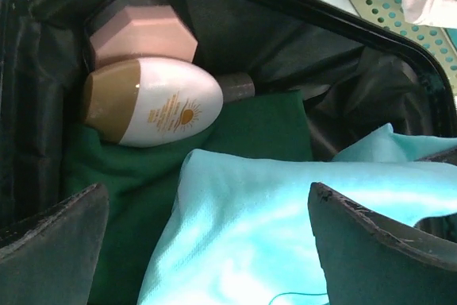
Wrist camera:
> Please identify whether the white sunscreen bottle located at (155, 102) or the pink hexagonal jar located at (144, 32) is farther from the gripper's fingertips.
the pink hexagonal jar
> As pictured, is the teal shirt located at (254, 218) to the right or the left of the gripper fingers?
right
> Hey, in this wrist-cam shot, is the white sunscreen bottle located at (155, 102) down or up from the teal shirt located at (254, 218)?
up
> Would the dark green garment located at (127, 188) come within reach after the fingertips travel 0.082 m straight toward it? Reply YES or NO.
YES
